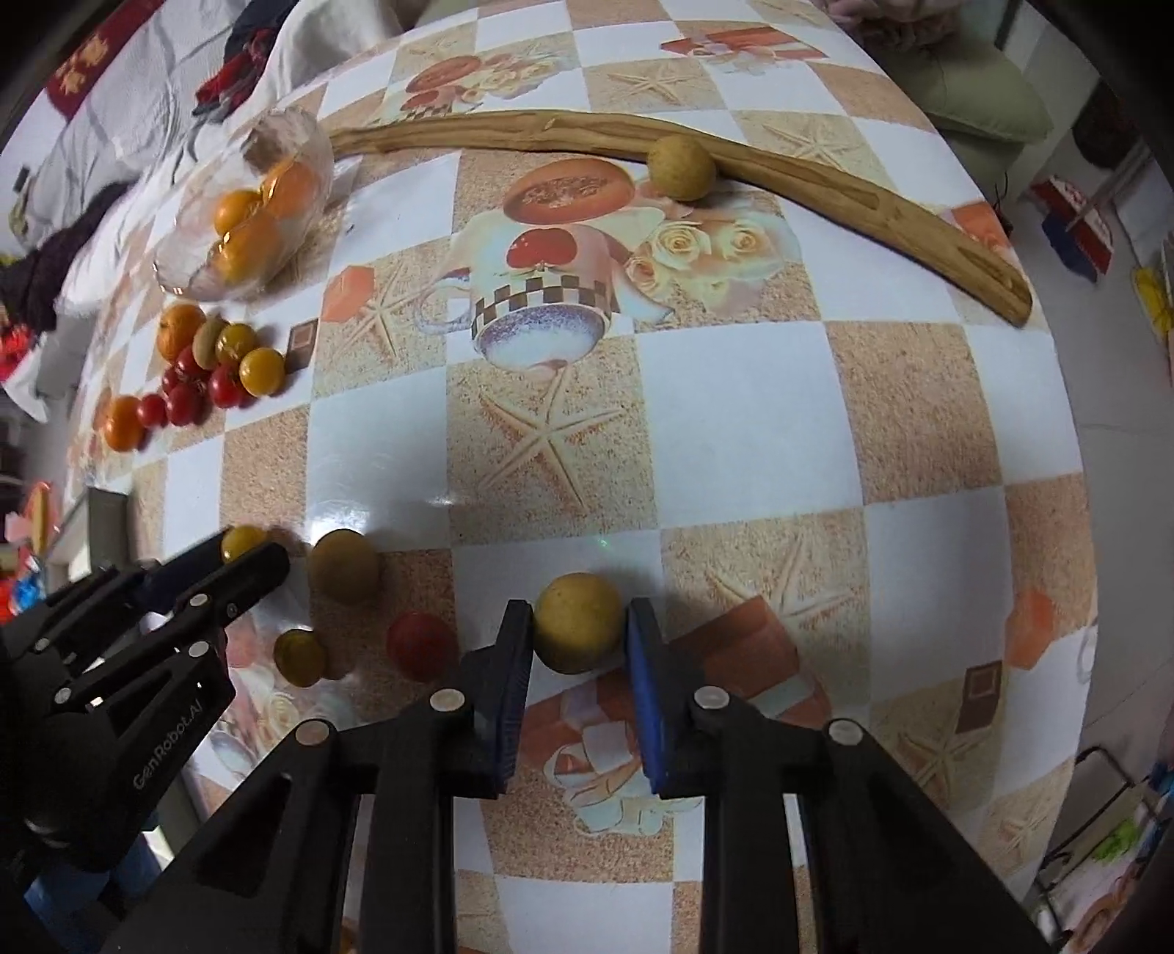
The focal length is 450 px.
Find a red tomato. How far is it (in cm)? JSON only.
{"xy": [422, 643], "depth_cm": 12.3}
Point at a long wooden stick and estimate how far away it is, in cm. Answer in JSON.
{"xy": [850, 200], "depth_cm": 11.9}
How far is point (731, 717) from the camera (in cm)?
6.7
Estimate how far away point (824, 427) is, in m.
0.124
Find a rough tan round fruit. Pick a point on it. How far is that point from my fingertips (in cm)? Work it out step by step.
Where the fingertips would meet: pixel (579, 625), depth ≈ 12.9 cm
Rough tan round fruit: pixel (580, 607), depth ≈ 10.9 cm
Forward = object depth - fingertip depth = 10.9 - 12.9 = -2.0 cm
Right of the fingertips ≈ 0.0 cm
Down from the fingertips ≈ -1.0 cm
Distance = √(forward² + right² + down²) = √((-2.0)² + 0.0² + (-1.0)²) = 2.2 cm
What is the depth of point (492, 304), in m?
0.149
